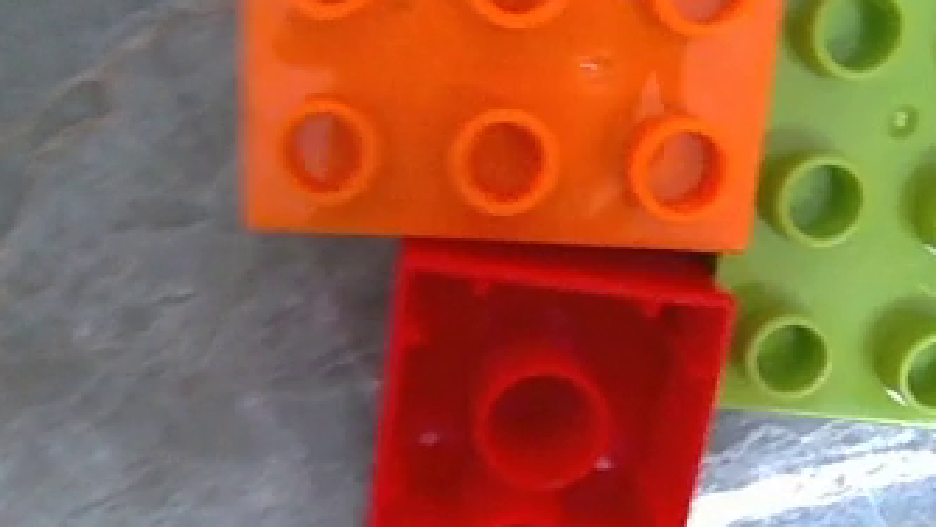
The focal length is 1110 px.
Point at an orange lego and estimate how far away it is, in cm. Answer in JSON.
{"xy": [486, 54], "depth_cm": 9.8}
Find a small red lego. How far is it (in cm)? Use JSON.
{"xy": [556, 374], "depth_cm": 10.6}
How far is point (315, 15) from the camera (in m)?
0.094
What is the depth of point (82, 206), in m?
0.122
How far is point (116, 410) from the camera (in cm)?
13.0
